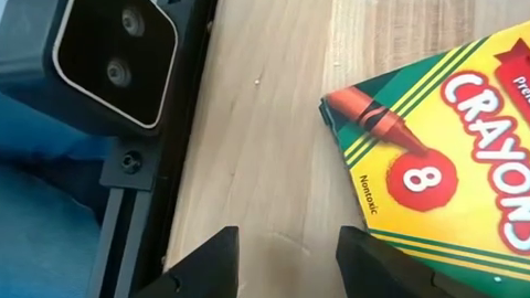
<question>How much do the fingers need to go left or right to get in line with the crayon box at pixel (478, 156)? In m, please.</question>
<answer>right by 0.044 meters</answer>
